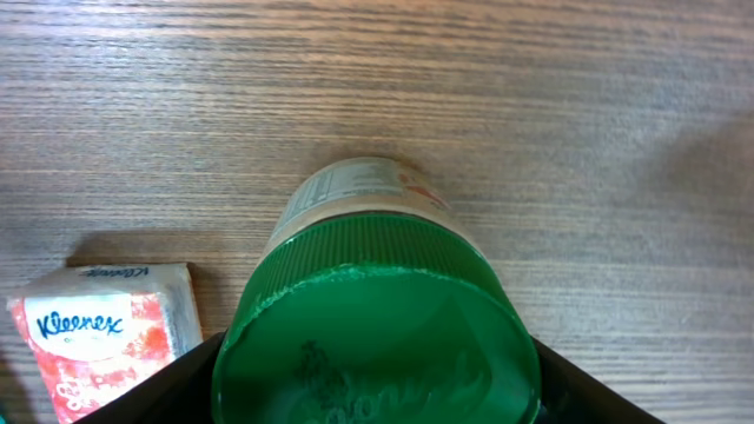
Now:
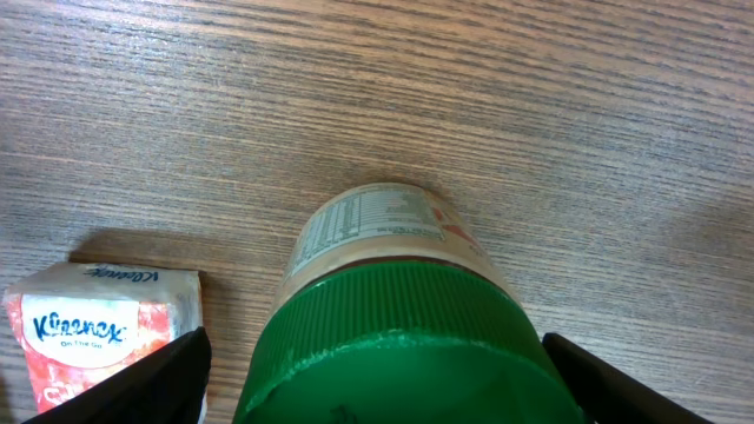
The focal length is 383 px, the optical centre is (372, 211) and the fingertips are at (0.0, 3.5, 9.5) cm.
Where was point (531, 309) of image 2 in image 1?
[509, 265]
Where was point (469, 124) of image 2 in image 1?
[420, 91]
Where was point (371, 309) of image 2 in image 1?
[328, 252]
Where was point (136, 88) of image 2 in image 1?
[104, 96]
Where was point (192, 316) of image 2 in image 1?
[185, 305]
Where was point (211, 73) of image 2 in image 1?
[171, 73]
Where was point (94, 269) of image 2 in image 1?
[89, 270]
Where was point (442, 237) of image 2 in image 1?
[403, 194]
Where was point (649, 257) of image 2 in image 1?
[616, 201]
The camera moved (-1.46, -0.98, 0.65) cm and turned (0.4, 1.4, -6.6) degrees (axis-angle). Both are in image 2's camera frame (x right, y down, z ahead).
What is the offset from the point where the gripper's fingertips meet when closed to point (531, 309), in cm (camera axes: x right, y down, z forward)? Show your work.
In image 1: (509, 265)
Lens distortion: small
Without the rotation = (509, 265) rotated by (-0.4, -1.4, 6.6) degrees = (492, 282)
Shift in x = 492 − 531 = -39 px
Pixels from centre = 492 − 372 = 120 px
Depth = (focal length × move right − pixels from centre × move ahead) ÷ shift = (383 × (-1.46) − 120 × 0.65) ÷ (-39) = (-559.18 − 78) ÷ (-39) = -637.18 ÷ (-39) = 16.3 cm
Right of the camera = (x − centre x) × depth ÷ focal length = (531 − 372) × 16.3 ÷ 383 = 6.8 cm
Down from the camera = (y − centre y) × depth ÷ focal length = (309 − 211) × 16.3 ÷ 383 = 4.2 cm
Offset = (right, down, depth) − fingertips = (6.8, 4.2, 16.3) − (0.0, 3.5, 9.5) = (6.8, 0.7, 6.8) cm
Would closing now pinch that exact spot? no
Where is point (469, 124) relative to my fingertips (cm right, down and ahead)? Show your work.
In image 1: (420, 91)
Lens distortion: small
Without the rotation = (420, 91) rotated by (-0.4, -1.4, 6.6) degrees = (424, 100)
Shift in x = 424 − 469 = -45 px
Pixels from centre = 424 − 372 = 52 px
Depth = (focal length × move right − pixels from centre × move ahead) ÷ shift = (383 × (-1.46) − 52 × 0.65) ÷ (-45) = (-559.18 − 33.8) ÷ (-45) = -592.98 ÷ (-45) = 13.2 cm
Right of the camera = (x − centre x) × depth ÷ focal length = (469 − 372) × 13.2 ÷ 383 = 3.3 cm
Down from the camera = (y − centre y) × depth ÷ focal length = (124 − 211) × 13.2 ÷ 383 = -3.0 cm
Offset = (right, down, depth) − fingertips = (3.3, -3.0, 13.2) − (0.0, 3.5, 9.5) = (3.3, -6.5, 3.7) cm
Would closing now pinch that exact spot? no
